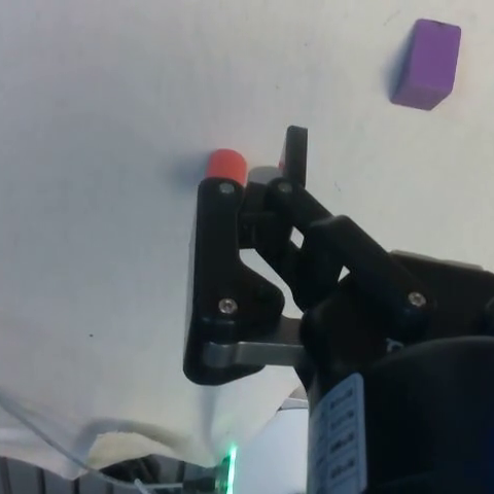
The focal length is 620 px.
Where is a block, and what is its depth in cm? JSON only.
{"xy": [426, 81], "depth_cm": 38.7}
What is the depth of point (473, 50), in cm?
40.4
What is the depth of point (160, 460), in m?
0.697
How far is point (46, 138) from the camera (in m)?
0.441
